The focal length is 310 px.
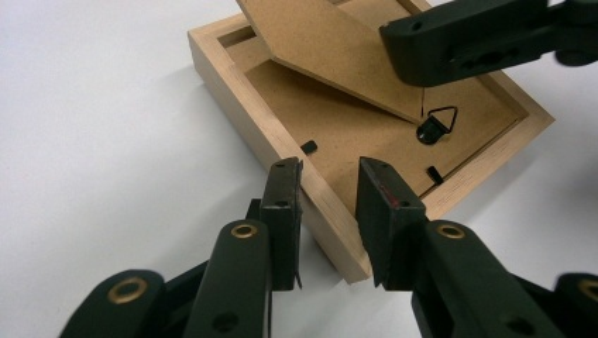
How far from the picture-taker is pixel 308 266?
0.397ft

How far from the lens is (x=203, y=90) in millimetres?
151

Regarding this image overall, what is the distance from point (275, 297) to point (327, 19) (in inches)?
4.40

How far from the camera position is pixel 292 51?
0.355 ft

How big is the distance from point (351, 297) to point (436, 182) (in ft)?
0.184

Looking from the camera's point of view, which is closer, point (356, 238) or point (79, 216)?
point (356, 238)

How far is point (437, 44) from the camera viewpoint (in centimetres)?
8.0

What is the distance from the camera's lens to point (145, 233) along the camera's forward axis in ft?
0.382

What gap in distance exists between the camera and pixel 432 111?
133mm

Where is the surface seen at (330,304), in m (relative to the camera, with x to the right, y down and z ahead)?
(0.013, 0.052, 0.116)

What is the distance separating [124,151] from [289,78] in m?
0.077

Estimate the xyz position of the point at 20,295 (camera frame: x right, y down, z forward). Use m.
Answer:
(-0.092, 0.042, 0.101)

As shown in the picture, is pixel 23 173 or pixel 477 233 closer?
pixel 23 173

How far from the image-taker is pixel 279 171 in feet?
0.267

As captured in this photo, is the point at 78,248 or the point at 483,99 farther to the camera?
the point at 483,99

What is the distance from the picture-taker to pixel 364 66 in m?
0.123

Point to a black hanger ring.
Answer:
(433, 127)

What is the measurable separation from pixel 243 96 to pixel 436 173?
82 mm
